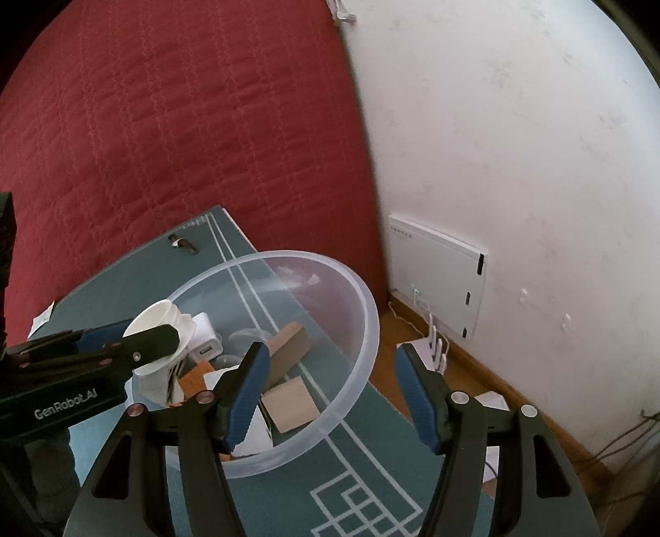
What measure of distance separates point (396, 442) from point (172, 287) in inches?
13.81

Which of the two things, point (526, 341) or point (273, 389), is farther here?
point (526, 341)

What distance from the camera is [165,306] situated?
0.149 metres

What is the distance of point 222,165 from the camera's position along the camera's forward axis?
1.929 ft

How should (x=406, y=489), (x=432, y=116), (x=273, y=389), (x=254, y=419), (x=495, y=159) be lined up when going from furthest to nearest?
(x=432, y=116) > (x=495, y=159) > (x=273, y=389) > (x=254, y=419) > (x=406, y=489)

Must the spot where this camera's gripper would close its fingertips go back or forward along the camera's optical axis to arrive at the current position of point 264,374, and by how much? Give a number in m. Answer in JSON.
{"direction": "back", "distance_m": 0.025}

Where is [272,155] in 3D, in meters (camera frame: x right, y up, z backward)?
(-0.163, 0.352, -0.642)

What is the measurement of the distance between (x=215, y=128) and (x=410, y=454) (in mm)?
736

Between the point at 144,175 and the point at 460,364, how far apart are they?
1.173 metres

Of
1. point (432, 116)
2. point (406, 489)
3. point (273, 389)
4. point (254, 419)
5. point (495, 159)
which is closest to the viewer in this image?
point (406, 489)

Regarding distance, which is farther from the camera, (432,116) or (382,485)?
(432,116)

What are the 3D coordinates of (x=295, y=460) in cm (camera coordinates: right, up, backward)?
(-2.2, -11.3, -13.0)

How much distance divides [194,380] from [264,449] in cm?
7.3

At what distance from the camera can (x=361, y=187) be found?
0.833 m

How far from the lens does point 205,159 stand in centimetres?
55.8

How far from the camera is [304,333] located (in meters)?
0.187

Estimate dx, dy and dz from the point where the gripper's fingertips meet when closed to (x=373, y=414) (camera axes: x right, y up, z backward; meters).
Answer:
(0.027, -0.050, -0.019)

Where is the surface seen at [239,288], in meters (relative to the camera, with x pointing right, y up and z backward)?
(-0.102, -0.009, -0.276)

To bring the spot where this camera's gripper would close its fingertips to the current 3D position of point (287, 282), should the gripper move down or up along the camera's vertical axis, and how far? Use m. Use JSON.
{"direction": "up", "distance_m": 0.035}

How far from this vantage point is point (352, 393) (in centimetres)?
13.0

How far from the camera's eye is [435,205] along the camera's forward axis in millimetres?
666

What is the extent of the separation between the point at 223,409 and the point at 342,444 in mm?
99

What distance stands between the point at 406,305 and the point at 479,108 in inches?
30.91

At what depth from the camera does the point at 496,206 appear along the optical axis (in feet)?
1.598

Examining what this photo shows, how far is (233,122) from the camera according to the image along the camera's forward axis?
21.55 inches

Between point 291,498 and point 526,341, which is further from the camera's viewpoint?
point 526,341

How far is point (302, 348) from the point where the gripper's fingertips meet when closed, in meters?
0.066
